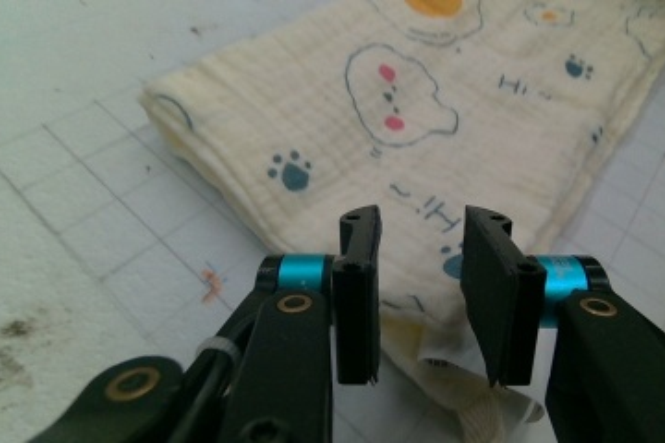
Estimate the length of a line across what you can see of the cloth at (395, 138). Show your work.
Physical size ≈ 15.0 cm
Edges: (210, 55), (567, 216)
Size in pixels = √((567 - 210)² + (216 - 55)²) = 392 px
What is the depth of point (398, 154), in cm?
15.6
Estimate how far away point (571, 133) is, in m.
0.177
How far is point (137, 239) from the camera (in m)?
0.128
